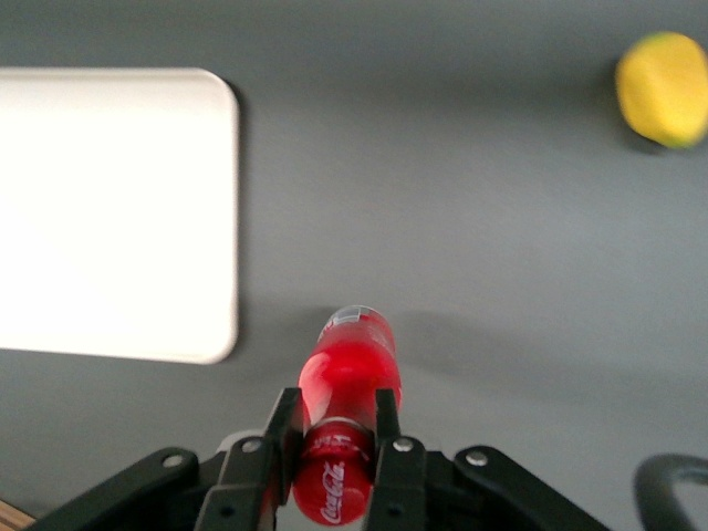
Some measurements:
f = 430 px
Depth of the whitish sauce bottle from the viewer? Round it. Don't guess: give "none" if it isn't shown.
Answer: none
Find the tray and give the pixel. Don't guess: give "none" if it isn't shown.
Answer: (111,210)
Locate a bottle and estimate the distance from the camera (inches). Don't guess: give "none" if it isn't shown.
Answer: (344,382), 7 inches
